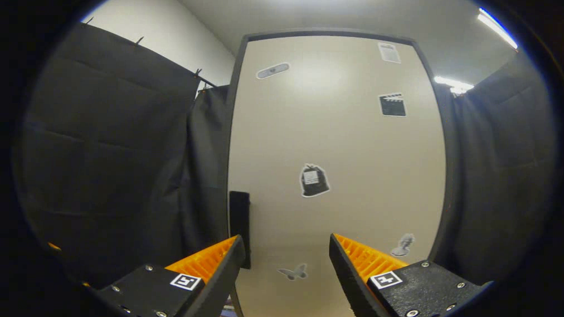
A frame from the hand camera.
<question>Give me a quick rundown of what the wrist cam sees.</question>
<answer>A tall pale panel with a dark frame fills the middle, with several stickers or cutouts on it and a black vertical bar on its left edge. Dark curtains hang on both sides, and there are bright lights at the upper right. Two gripper fingers with orange ribbed pads reach in from the bottom.</answer>
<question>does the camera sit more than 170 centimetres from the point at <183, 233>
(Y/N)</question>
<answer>N.</answer>
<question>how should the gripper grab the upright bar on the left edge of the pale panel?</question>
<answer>Close the fingers around its sides</answer>
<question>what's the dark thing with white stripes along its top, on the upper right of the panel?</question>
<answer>A clapperboard picture</answer>
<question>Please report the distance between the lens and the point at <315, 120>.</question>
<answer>Maybe 24.9 centimetres.</answer>
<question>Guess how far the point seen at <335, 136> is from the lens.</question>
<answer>It's 24.1 centimetres away.</answer>
